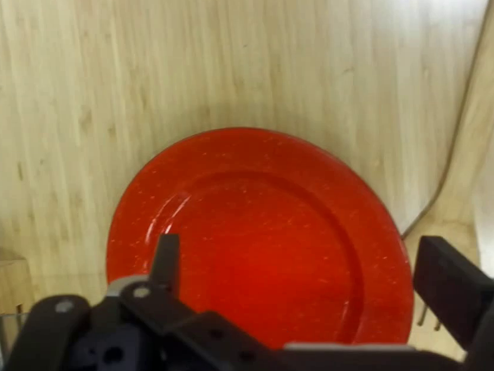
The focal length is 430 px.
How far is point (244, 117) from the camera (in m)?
0.364
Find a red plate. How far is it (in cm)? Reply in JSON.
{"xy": [295, 265], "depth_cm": 35.9}
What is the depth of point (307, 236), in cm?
35.2
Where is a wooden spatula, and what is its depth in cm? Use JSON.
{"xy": [445, 220], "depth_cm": 32.3}
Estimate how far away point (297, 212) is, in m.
0.351
